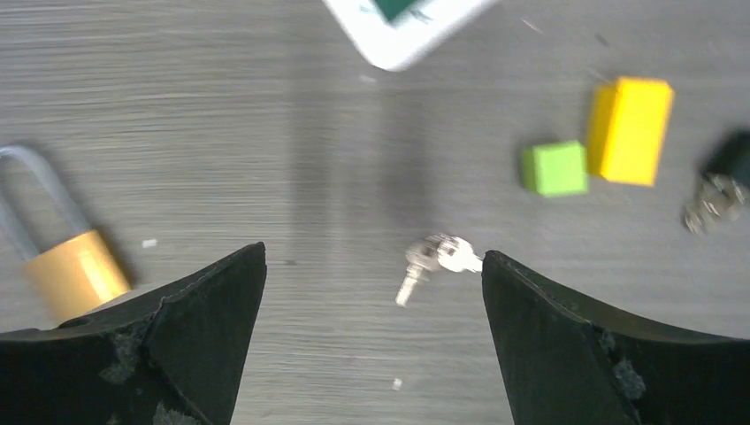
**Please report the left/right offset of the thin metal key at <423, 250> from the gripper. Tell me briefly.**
3.1 cm to the right, approximately.

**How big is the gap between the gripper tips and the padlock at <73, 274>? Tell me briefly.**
20.5 cm in a straight line.

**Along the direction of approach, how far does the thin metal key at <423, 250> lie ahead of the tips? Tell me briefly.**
Approximately 5.2 cm.

